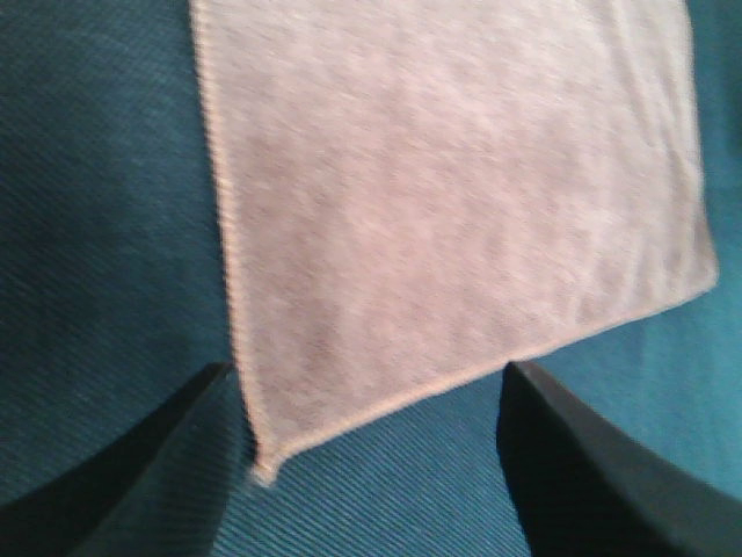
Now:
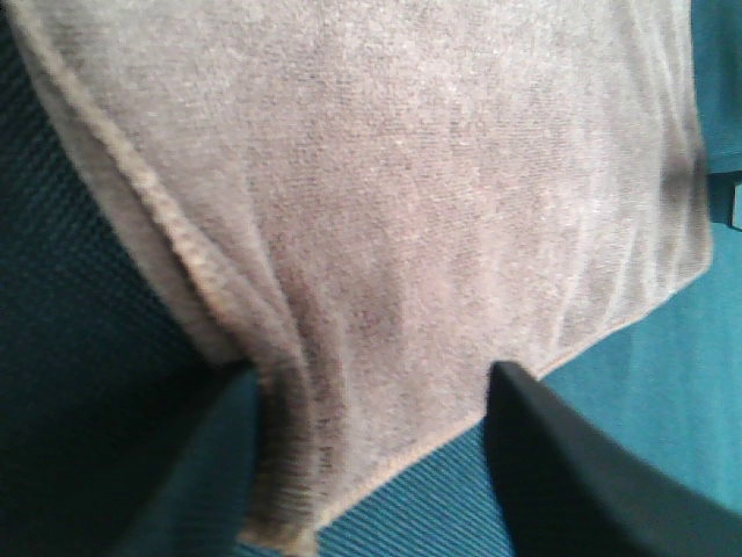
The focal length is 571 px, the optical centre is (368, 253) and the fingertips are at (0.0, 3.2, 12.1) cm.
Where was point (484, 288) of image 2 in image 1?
[510, 266]
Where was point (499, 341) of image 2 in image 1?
[523, 308]
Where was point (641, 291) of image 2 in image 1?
[652, 291]
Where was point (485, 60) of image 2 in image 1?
[510, 102]
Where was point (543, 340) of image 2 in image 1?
[562, 315]
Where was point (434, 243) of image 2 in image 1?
[471, 226]
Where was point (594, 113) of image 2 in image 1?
[601, 143]
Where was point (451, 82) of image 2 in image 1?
[484, 116]
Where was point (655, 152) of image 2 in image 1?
[659, 178]
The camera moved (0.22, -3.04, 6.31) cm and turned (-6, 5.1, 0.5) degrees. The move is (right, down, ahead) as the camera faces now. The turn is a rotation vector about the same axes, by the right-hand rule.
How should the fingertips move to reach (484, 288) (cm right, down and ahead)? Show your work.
Same point in image 1: (510, 266)
Lens distortion: small
With the camera's turn undone = (510, 266) rotated by (6, -5.1, -0.5) degrees = (457, 205)
Parallax in y = 205 - 288 = -83 px
Pixels from centre = 205 - 253 = -48 px
Depth = (focal length * move down - pixels from centre * move ahead) / parallax = (571 * (-3.04) - (-48) * 6.31) / (-83) = (-1735.84 - (-302.88)) / (-83) = -1432.96 / (-83) = 17.3 cm
Right of the camera = (x - centre x) * depth / focal length = (484 - 368) * 17.3 / 571 = 3.5 cm
Down from the camera = (y - centre y) * depth / focal length = (288 - 253) * 17.3 / 571 = 1.1 cm
Offset = (right, down, depth) - fingertips = (3.5, 1.1, 17.3) - (0.0, 3.2, 12.1) = (3.5, -2.1, 5.2) cm
Would closing now pinch that exact spot? no
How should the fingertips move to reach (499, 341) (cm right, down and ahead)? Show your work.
Same point in image 1: (523, 308)
Lens distortion: small
With the camera's turn undone = (523, 308) rotated by (6, -5.1, -0.5) degrees = (469, 246)
Parallax in y = 246 - 341 = -95 px
Pixels from centre = 246 - 253 = -7 px
Depth = (focal length * move down - pixels from centre * move ahead) / parallax = (571 * (-3.04) - (-7) * 6.31) / (-95) = (-1735.84 - (-44.17)) / (-95) = -1691.67 / (-95) = 17.8 cm
Right of the camera = (x - centre x) * depth / focal length = (499 - 368) * 17.8 / 571 = 4.1 cm
Down from the camera = (y - centre y) * depth / focal length = (341 - 253) * 17.8 / 571 = 2.7 cm
Offset = (right, down, depth) - fingertips = (4.1, 2.7, 17.8) - (0.0, 3.2, 12.1) = (4.1, -0.5, 5.7) cm
Would closing now pinch that exact spot? no
